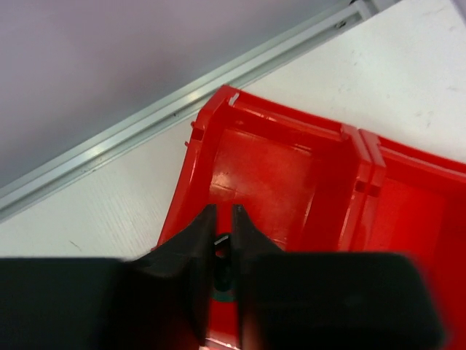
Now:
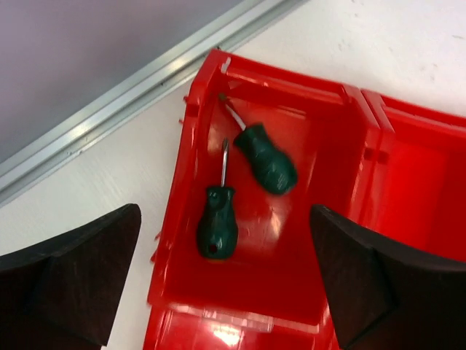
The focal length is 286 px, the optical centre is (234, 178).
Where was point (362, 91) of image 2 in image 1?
[359, 130]
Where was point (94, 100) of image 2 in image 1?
[112, 124]
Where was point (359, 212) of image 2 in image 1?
[349, 241]
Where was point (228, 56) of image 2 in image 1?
[237, 92]
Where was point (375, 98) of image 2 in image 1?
[371, 137]
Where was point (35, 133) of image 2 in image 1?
[55, 150]
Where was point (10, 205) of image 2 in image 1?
[21, 215]
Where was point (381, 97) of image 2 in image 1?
[378, 137]
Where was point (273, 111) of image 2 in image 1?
[275, 145]
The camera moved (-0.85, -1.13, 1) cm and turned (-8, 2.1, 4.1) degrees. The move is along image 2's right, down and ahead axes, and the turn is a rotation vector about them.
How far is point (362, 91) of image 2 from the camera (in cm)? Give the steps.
Same point in image 1: (359, 130)
Lens distortion: small
Without the rotation = (359, 130) rotated by (8, -2.1, -4.1) degrees = (346, 80)
Disparity in x = 346 - 362 = -16 px
Pixels from centre = 346 - 234 = 112 px
Depth = (focal length * move right - pixels from centre * move ahead) / disparity = (286 * (-0.85) - 112 * 1) / (-16) = (-243.1 - 112) / (-16) = -355.1 / (-16) = 22.2 cm
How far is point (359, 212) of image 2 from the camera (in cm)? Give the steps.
Same point in image 1: (349, 241)
Lens distortion: small
Without the rotation = (349, 241) rotated by (8, -2.1, -4.1) degrees = (338, 192)
Disparity in x = 338 - 359 = -21 px
Pixels from centre = 338 - 234 = 104 px
Depth = (focal length * move right - pixels from centre * move ahead) / disparity = (286 * (-0.85) - 104 * 1) / (-21) = (-243.1 - 104) / (-21) = -347.1 / (-21) = 16.5 cm
